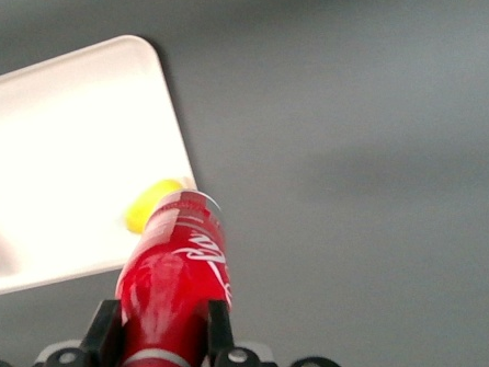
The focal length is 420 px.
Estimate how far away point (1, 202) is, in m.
0.537
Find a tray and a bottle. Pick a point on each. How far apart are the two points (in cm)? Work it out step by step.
Tray: pixel (49, 145), depth ≈ 51.3 cm
Bottle: pixel (173, 273), depth ≈ 15.6 cm
Offset in the image plane ≈ 17.7 cm
Depth offset = 51.3 − 15.6 = 35.7 cm
Distance = √(offset in the image plane² + depth offset²) = √(17.7² + 35.7²) = 39.8 cm
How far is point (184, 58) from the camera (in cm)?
47.3
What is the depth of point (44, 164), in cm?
51.9
